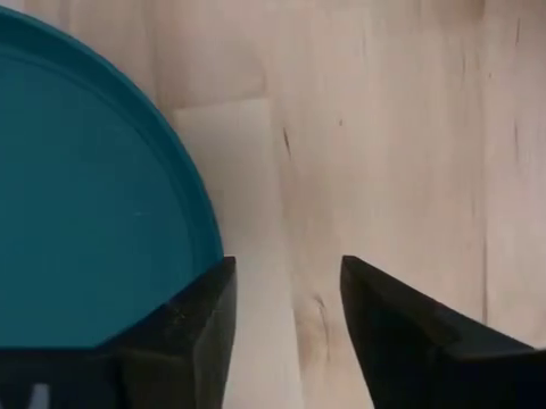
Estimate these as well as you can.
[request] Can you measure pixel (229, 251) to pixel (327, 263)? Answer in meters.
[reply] 0.044 meters
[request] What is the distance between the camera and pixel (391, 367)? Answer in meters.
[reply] 0.077 meters
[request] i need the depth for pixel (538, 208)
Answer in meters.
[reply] 0.168 meters
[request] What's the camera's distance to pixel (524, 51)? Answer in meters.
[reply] 0.156 meters
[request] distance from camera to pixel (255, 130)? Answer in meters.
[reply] 0.154 meters
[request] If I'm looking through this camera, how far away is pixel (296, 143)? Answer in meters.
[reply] 0.156 meters
